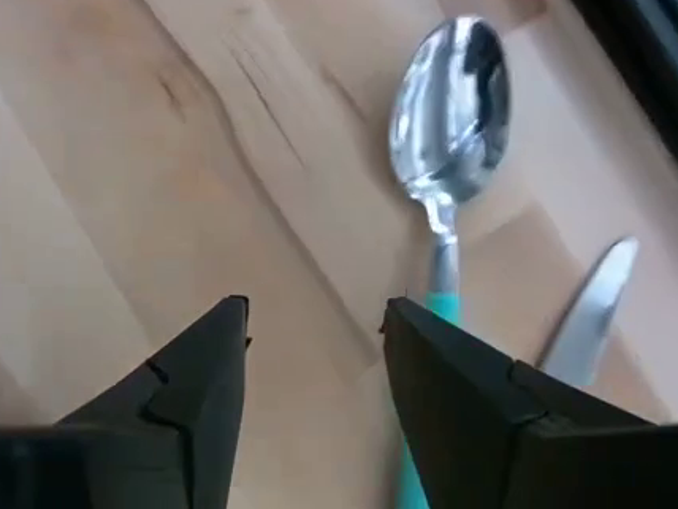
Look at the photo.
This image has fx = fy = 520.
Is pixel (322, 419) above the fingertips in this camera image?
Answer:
No.
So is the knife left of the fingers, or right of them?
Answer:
Right, that's it.
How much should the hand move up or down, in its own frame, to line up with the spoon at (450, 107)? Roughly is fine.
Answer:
It's 4 cm up in the gripper's frame.
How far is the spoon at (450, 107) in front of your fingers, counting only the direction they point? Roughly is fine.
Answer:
Roughly 7 cm.
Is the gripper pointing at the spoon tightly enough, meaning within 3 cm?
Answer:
No.
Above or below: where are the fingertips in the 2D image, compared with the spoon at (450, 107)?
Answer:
In the 2D image, the fingertips are below the spoon at (450, 107).
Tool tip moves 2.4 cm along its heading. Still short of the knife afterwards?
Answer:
Yes.
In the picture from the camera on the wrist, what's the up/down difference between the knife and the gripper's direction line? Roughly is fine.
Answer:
Shift 4 cm down to line up.
